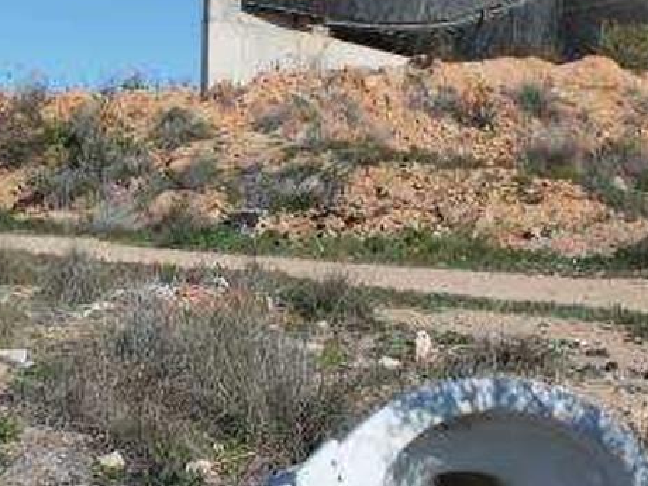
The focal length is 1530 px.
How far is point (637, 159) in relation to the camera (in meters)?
25.1

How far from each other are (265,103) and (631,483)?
23.2 meters

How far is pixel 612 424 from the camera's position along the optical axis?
489cm

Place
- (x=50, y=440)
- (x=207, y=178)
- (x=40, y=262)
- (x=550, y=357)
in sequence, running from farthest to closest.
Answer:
1. (x=207, y=178)
2. (x=40, y=262)
3. (x=550, y=357)
4. (x=50, y=440)

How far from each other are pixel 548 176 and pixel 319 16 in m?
9.04

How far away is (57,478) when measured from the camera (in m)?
6.56

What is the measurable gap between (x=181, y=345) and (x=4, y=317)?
238 centimetres

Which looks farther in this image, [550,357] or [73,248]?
[73,248]

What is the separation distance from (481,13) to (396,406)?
88.7 ft

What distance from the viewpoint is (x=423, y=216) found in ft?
70.3

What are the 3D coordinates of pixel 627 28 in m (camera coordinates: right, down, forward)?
(6.26, -4.42, 31.62)

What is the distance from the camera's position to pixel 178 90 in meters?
29.3

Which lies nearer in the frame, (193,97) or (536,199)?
(536,199)

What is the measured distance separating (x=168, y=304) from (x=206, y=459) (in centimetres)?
244

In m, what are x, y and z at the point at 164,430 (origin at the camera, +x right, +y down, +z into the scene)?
(-0.71, 0.84, 6.81)

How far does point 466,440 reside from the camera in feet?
17.0

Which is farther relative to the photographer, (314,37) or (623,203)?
(314,37)

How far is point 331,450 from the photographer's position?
497 cm

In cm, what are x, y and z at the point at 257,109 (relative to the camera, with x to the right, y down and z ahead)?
(-121, -242, 2758)

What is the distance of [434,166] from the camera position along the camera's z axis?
23.3 m

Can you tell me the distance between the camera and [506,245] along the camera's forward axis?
19554 mm

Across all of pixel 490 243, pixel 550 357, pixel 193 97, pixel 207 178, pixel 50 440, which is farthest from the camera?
pixel 193 97

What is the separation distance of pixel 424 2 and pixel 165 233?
12456 millimetres
